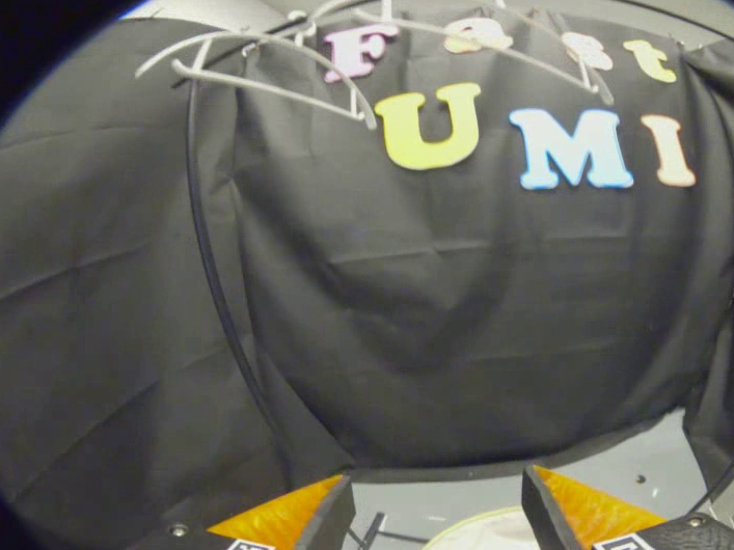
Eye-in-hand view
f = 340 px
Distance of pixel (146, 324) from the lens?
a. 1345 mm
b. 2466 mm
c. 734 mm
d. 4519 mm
c
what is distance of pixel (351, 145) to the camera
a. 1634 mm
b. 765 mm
b
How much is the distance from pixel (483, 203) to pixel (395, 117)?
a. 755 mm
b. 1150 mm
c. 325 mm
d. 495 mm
c
